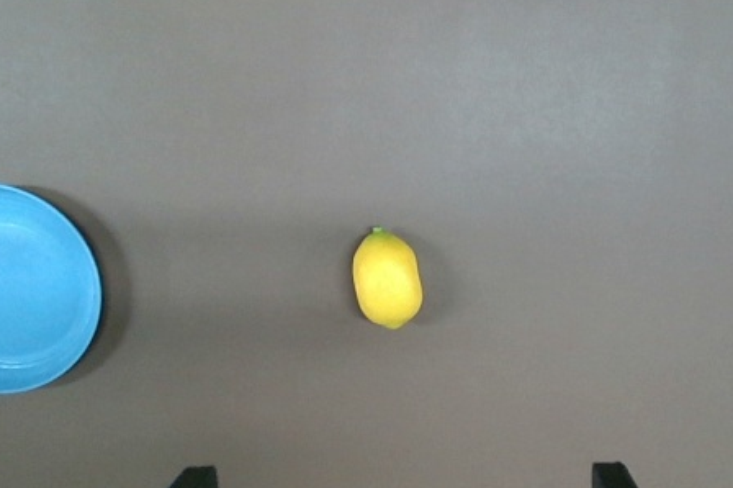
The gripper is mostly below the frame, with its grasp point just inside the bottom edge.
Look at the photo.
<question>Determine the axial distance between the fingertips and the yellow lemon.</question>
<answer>around 38.4 centimetres</answer>
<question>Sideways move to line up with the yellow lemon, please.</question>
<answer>3.9 centimetres to the left</answer>
